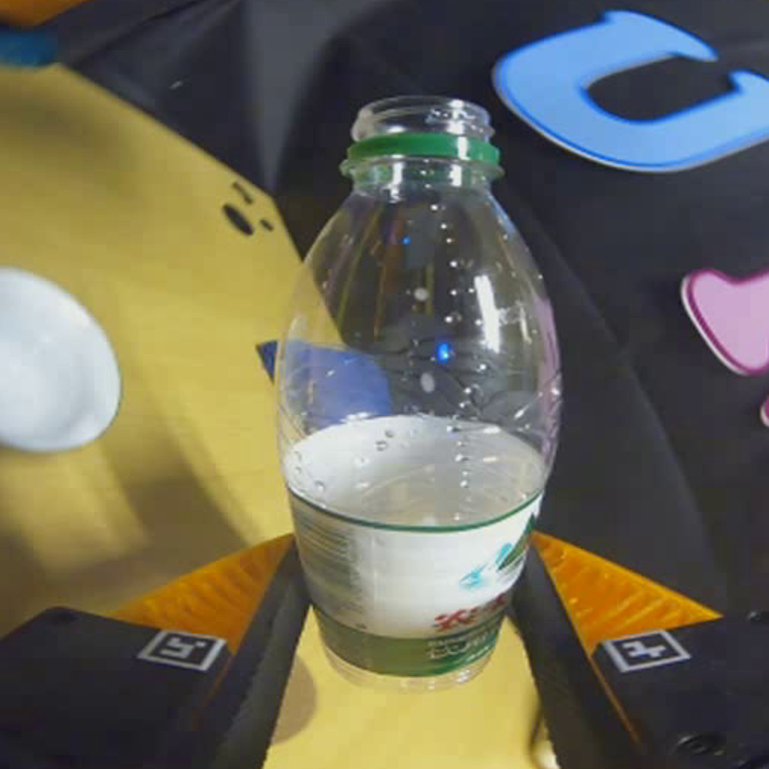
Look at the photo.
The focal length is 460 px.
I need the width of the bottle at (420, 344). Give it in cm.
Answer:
6.2 cm.
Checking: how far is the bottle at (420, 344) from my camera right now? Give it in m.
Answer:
0.085 m.
